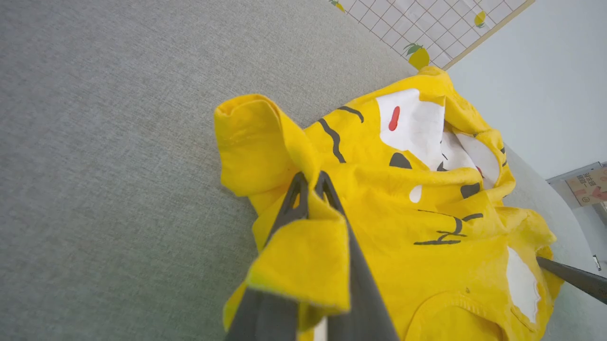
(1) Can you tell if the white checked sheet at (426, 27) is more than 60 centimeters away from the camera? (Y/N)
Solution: Y
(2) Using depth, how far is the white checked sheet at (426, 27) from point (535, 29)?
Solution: about 44.6 centimeters
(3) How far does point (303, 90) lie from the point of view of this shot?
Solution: about 19.4 centimeters
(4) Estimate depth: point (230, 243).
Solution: about 12.5 centimeters
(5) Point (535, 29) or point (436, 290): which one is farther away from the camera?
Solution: point (535, 29)
